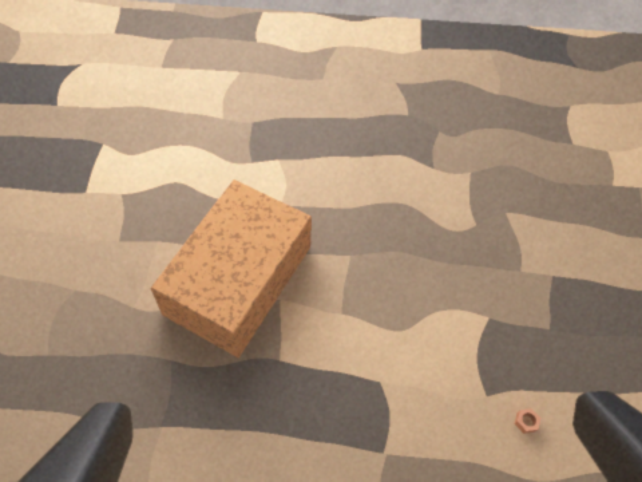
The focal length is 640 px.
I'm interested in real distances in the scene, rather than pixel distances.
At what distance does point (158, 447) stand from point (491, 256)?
260mm

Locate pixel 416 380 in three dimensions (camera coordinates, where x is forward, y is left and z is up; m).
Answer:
(0.411, -0.061, -0.089)

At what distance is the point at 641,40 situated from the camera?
57.8 centimetres

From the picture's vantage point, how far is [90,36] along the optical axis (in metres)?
0.561

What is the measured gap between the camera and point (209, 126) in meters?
0.513

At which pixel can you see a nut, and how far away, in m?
(532, 417), 0.398 m

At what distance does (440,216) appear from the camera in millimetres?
476

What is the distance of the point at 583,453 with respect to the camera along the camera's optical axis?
39.3 cm

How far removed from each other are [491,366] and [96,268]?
27.6cm

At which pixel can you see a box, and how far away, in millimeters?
(233, 267), 401 millimeters

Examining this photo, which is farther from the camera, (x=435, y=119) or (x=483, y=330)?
(x=435, y=119)

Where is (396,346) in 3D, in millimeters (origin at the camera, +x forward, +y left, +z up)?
(423, -50, -69)

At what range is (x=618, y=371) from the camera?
1.378 feet

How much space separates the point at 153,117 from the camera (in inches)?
20.31

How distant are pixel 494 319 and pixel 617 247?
113 millimetres

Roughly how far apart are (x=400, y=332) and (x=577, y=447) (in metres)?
0.126

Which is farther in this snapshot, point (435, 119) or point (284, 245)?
point (435, 119)

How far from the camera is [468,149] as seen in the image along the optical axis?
0.509m
